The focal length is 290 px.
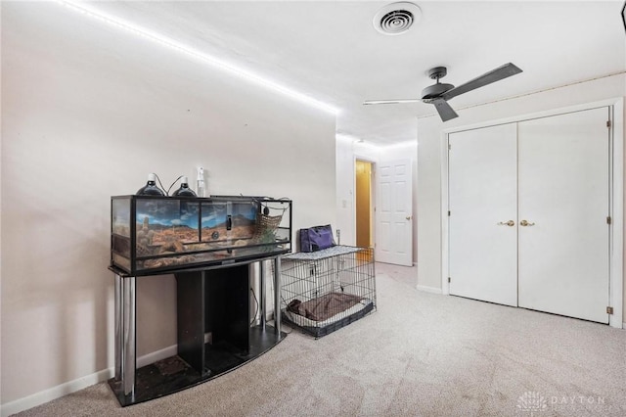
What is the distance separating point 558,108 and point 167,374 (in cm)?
434

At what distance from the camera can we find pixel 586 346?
2.39 metres

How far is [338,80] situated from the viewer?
283cm

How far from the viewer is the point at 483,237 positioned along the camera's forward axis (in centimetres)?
350

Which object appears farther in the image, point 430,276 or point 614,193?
point 430,276

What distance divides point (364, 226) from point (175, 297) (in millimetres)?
4716

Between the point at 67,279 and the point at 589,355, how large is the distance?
12.4 ft

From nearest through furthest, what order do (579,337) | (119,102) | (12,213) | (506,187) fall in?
(12,213)
(119,102)
(579,337)
(506,187)

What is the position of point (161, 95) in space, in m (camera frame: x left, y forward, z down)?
(1.16, 2.20, -0.87)

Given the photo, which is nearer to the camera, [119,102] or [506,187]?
[119,102]

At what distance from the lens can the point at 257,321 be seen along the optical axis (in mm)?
2842

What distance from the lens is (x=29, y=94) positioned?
1.68 meters

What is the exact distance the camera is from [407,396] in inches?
69.6

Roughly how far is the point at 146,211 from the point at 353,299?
7.73ft

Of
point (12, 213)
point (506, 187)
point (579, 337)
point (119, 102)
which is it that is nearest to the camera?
point (12, 213)

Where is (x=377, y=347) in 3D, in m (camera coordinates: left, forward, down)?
(-0.54, 2.39, 1.16)

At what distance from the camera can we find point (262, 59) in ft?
8.00

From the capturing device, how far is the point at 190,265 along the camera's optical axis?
185 cm

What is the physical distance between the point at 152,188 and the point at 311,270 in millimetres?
2017

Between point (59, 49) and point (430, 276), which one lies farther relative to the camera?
point (430, 276)

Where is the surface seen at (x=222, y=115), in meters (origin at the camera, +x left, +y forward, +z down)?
(0.82, 2.58, -0.84)

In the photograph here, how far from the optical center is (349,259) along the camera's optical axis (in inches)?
163

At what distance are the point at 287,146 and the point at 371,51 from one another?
129 cm
